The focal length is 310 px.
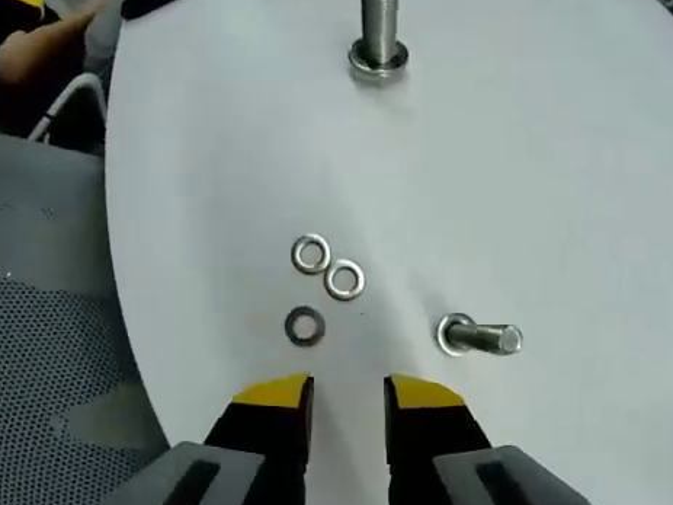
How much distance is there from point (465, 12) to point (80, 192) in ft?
1.143

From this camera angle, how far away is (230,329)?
0.475 feet

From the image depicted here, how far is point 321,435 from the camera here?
12.9cm

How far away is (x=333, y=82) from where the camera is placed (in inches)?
6.83

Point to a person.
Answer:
(9, 31)

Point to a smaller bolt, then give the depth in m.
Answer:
[480, 335], 0.095 m

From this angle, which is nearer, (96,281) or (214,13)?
(96,281)

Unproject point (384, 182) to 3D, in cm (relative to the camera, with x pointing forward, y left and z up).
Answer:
(15.5, -2.5, 3.6)

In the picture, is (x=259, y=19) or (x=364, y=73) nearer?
(x=364, y=73)

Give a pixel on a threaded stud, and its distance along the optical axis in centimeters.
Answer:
[378, 29], 13.2 centimeters

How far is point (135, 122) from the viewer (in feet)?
0.610

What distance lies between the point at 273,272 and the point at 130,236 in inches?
4.06

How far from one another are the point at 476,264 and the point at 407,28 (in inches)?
7.07

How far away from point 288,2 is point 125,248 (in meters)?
0.241

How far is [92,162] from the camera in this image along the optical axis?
18.8cm

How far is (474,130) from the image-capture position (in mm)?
158

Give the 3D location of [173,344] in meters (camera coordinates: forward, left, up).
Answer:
(0.145, 0.088, -0.051)

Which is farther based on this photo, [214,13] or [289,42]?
[214,13]

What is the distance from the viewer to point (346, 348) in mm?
138

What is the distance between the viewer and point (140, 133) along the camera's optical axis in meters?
0.182
